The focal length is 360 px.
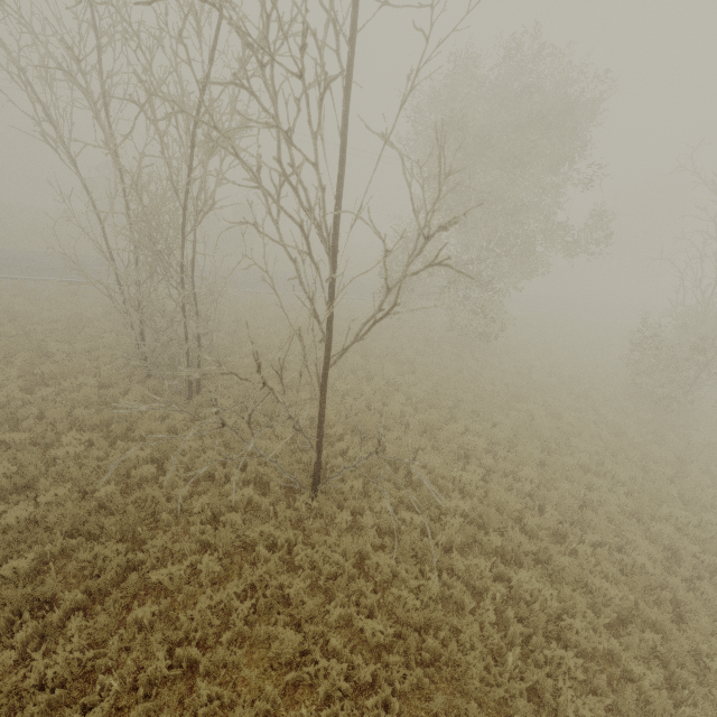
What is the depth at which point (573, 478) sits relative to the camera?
10.9 m

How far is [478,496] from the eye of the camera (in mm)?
9562

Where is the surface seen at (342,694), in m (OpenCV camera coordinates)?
(-0.25, 5.24, 5.60)

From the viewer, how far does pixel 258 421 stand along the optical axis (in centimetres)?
1132

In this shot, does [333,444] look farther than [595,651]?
Yes

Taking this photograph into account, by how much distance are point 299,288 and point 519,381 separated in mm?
16257

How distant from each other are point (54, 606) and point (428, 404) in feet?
38.0

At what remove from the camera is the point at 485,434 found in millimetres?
11805

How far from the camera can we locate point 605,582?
7512mm

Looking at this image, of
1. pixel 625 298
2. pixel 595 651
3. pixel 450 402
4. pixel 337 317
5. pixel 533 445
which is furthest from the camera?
pixel 625 298

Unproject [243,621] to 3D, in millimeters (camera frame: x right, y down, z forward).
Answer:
(-1944, 4448, 6070)

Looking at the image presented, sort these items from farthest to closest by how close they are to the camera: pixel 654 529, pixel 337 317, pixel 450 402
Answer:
1. pixel 337 317
2. pixel 450 402
3. pixel 654 529

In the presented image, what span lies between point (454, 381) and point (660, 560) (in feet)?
28.4

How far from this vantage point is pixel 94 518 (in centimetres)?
719

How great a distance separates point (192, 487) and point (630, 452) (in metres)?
14.2

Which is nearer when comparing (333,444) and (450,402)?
(333,444)

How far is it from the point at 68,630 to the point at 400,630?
5.38 metres

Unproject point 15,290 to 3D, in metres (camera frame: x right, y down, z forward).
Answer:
(-16.76, -3.31, 17.50)

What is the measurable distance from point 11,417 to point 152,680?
26.6ft

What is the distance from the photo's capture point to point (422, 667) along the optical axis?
608 centimetres

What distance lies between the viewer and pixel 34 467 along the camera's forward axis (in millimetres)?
8055

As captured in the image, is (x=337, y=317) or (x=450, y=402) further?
(x=337, y=317)
